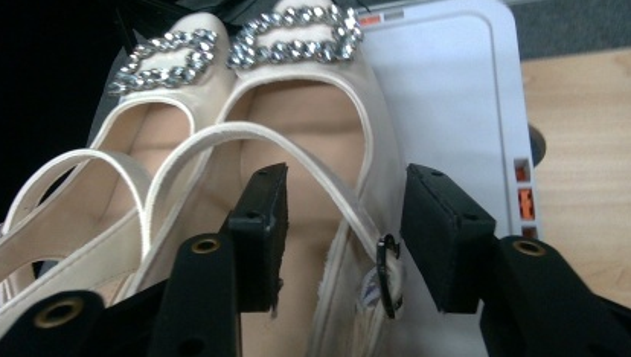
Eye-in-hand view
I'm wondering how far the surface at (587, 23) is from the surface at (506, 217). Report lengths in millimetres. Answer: 1096 mm
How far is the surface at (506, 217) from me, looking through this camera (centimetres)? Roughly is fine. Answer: 13 cm
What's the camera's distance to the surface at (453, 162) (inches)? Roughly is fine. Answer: 6 in
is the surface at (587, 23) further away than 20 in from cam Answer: Yes
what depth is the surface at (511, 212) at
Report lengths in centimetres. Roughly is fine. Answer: 12 cm
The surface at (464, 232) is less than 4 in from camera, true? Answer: Yes
